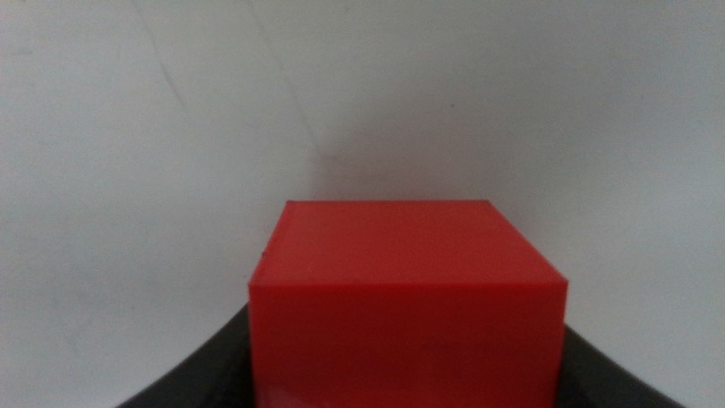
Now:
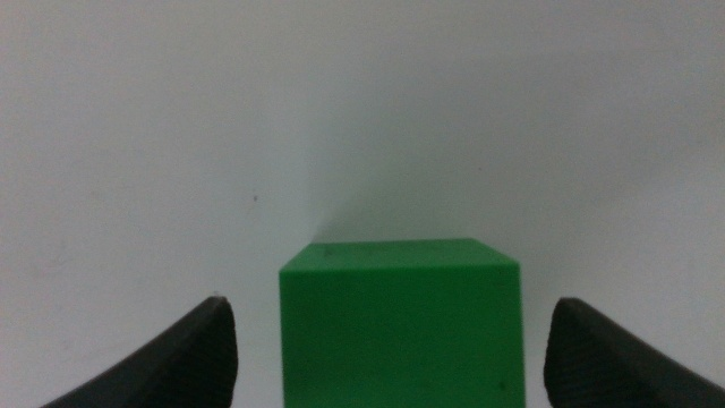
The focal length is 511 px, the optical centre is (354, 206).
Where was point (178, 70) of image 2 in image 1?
out of view
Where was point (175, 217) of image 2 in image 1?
out of view
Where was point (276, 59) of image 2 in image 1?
out of view
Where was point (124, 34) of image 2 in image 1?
out of view
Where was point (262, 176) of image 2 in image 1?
out of view
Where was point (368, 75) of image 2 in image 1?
out of view
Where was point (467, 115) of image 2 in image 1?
out of view
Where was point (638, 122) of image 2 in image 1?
out of view
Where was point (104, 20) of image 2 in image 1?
out of view
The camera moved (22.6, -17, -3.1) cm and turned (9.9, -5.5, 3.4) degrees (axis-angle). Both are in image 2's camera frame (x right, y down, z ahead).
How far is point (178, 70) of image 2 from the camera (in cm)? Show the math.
Match in image 1: out of view, so can't triangulate
Depth by eye ≈ 15.4 cm
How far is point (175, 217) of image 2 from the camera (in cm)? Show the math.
Match in image 1: out of view, so can't triangulate
Depth by eye ≈ 15.4 cm
